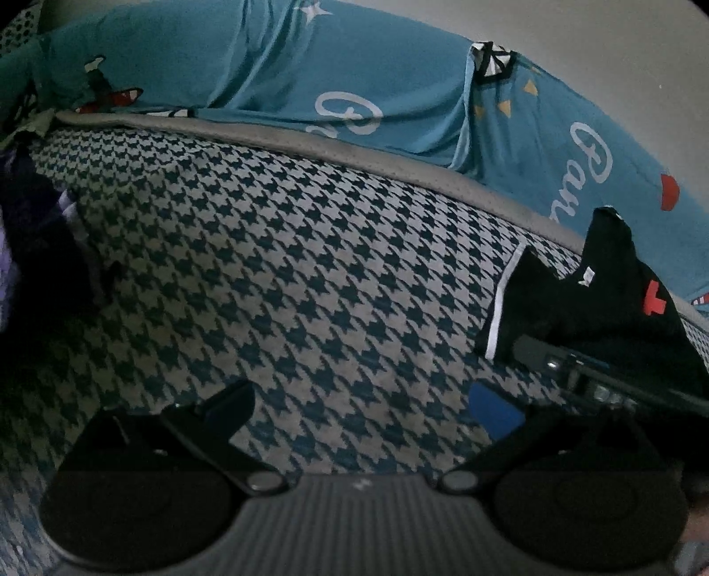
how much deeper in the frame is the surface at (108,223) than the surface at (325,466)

about 4.6 centimeters

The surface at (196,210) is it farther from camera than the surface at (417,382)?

yes

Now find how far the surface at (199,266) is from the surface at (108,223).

about 10.5 centimeters

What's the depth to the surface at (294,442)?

about 16.8 centimeters

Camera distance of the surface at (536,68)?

about 26.7 centimeters

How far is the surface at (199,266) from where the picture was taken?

about 21.2 centimeters

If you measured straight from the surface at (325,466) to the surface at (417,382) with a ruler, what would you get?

about 7.9 centimeters

